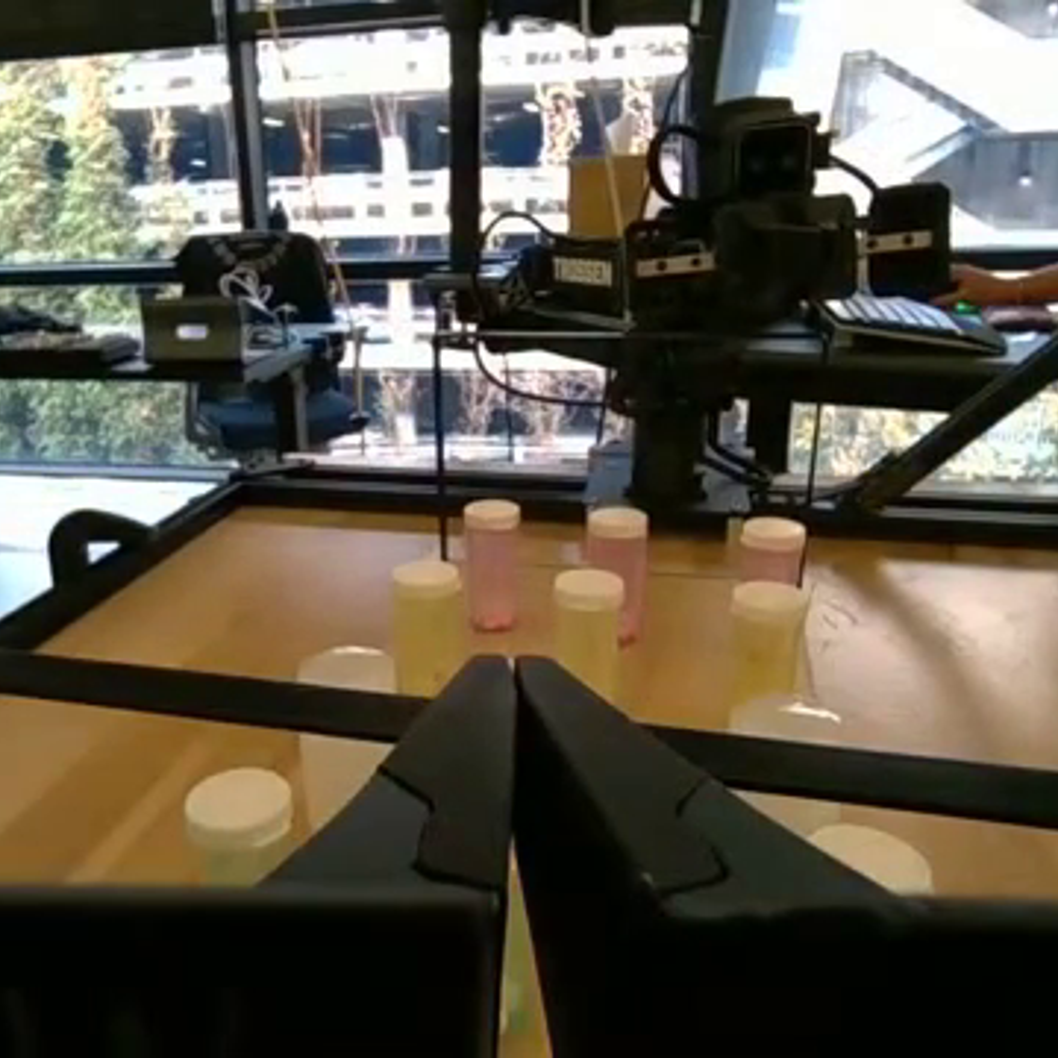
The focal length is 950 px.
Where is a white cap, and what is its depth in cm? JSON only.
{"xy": [236, 806], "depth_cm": 23.8}
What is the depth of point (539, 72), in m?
2.759
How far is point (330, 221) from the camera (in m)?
3.205
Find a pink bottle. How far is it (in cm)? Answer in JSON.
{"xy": [492, 515], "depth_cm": 46.1}
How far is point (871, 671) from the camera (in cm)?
50.2
